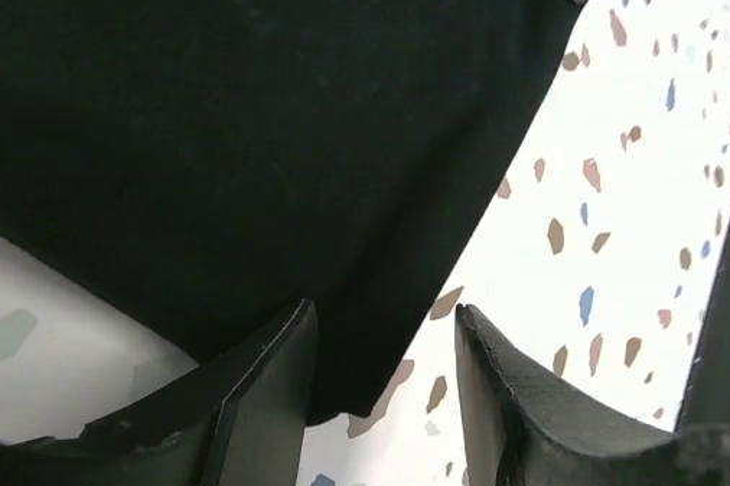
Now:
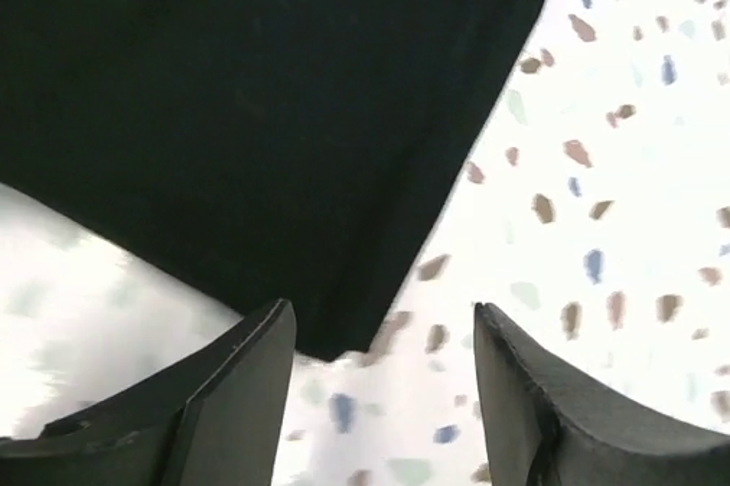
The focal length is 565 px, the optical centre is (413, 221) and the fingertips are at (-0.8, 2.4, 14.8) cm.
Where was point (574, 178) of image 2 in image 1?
[586, 203]
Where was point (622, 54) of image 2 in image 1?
[642, 67]
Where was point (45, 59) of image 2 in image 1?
out of view
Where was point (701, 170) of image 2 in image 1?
[676, 207]
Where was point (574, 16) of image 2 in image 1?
[614, 13]
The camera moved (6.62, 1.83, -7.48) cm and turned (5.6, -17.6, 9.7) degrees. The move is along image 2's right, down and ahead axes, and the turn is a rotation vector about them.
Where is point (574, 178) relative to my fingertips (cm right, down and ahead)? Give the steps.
Match in image 1: (586, 203)
Lens distortion: small
Without the rotation = (586, 203) rotated by (-5.6, 17.6, -9.7) degrees = (800, 210)
Parallax in x = 800 - 574 = 226 px
Pixels from centre = 800 - 413 = 387 px
Depth = (focal length * move right - pixels from centre * move ahead) / parallax = (565 * 6.62 - 387 * (-7.48)) / 226 = (3740.3 - (-2894.76)) / 226 = 6635.06 / 226 = 29.4 cm
Right of the camera = (x - centre x) * depth / focal length = (574 - 413) * 29.4 / 565 = 8.4 cm
Down from the camera = (y - centre y) * depth / focal length = (178 - 221) * 29.4 / 565 = -2.2 cm
From the fingertips = (right, down, depth) - fingertips = (8.4, -2.2, 29.4) - (-0.8, 2.4, 14.8) = (9.2, -4.6, 14.6) cm
Between the fingers? no
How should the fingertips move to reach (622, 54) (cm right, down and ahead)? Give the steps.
Match in image 1: (642, 67)
Lens distortion: small
Without the rotation = (642, 67) rotated by (-5.6, 17.6, -9.7) degrees = (837, 44)
Parallax in x = 837 - 622 = 215 px
Pixels from centre = 837 - 413 = 424 px
Depth = (focal length * move right - pixels from centre * move ahead) / parallax = (565 * 6.62 - 424 * (-7.48)) / 215 = (3740.3 - (-3171.52)) / 215 = 6911.82 / 215 = 32.1 cm
Right of the camera: about 12.0 cm
Down from the camera: about -9.6 cm
From the fingertips = (right, down, depth) - fingertips = (12.0, -9.6, 32.1) - (-0.8, 2.4, 14.8) = (12.8, -12.0, 17.3) cm
Between the fingers? no
